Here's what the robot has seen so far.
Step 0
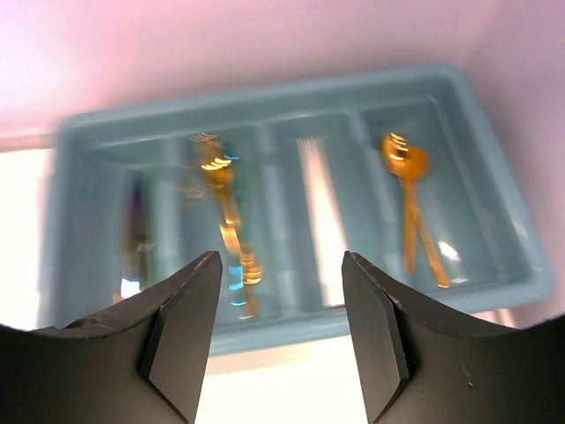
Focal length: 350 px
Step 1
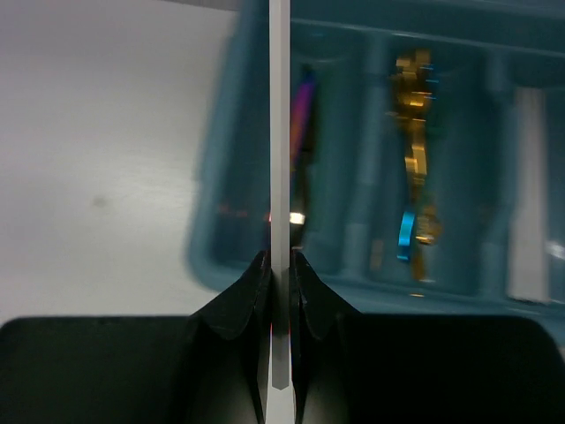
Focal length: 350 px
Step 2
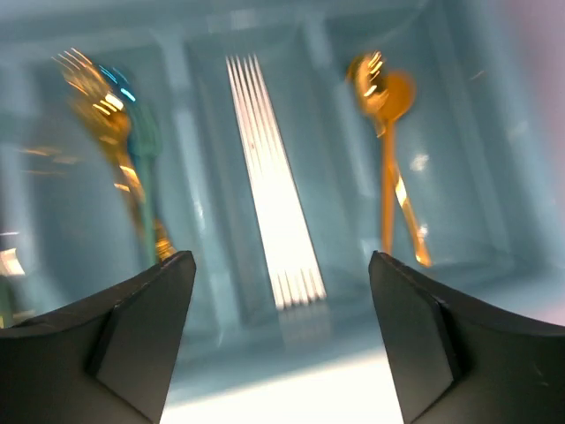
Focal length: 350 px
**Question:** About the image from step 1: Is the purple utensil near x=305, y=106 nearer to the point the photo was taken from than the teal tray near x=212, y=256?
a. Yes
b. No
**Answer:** b

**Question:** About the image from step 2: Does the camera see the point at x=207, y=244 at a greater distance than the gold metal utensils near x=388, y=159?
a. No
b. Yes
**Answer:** a

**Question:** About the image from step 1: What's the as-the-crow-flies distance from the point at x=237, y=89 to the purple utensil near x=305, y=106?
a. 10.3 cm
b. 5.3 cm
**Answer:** a

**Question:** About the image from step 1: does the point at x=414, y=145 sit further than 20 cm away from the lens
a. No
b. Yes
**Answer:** b

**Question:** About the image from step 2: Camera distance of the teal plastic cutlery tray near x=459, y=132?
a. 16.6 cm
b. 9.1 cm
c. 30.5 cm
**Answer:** c

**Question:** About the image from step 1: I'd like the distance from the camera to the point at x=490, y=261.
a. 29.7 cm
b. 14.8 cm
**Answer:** a

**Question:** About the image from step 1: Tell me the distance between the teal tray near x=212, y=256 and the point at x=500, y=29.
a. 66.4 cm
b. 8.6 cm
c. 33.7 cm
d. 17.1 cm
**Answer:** c

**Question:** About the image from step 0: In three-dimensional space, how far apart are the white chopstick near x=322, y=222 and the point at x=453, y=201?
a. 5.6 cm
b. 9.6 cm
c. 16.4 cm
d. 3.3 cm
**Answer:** c

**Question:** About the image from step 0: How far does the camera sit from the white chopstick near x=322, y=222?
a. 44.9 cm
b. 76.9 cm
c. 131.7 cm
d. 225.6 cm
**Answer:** a

